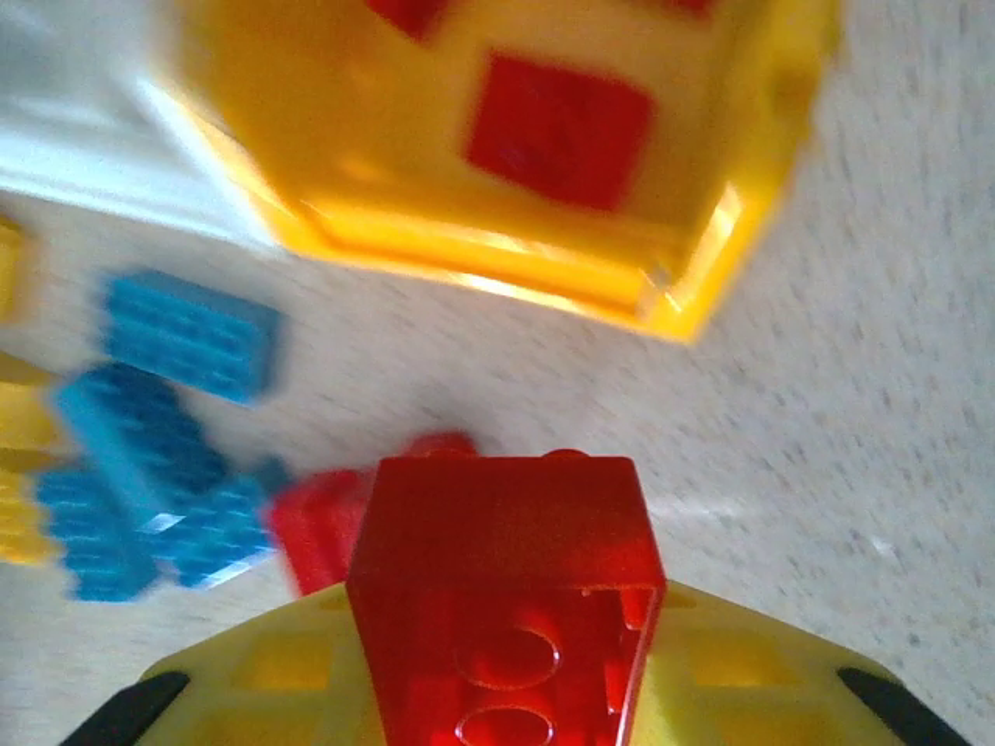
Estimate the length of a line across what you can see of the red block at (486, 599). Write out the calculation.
Real size ≈ 3.4 cm
Edges: (350, 599), (661, 599)
Apparent size = 661 - 350 = 311 px
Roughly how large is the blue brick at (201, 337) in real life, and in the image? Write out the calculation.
Real size ≈ 6.4 cm
Edges: (106, 307), (273, 361)
Apparent size = √((273 - 106)² + (361 - 307)²) = 176 px
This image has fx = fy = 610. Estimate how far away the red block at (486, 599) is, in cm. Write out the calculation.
Distance = focal length · real size / apparent size = 610 · 3.4 / 311 = 6.7 cm
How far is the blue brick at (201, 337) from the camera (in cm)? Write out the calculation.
Distance = focal length · real size / apparent size = 610 · 6.4 / 176 = 22.2 cm
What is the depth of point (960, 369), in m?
0.174
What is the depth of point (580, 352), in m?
0.200
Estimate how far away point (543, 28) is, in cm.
17.1
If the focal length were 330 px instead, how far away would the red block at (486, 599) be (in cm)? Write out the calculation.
Distance = focal length · real size / apparent size = 330 · 3.4 / 311 = 3.6 cm
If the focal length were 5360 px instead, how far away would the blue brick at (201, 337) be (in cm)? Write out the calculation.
Distance = focal length · real size / apparent size = 5360 · 6.4 / 176 = 194.9 cm
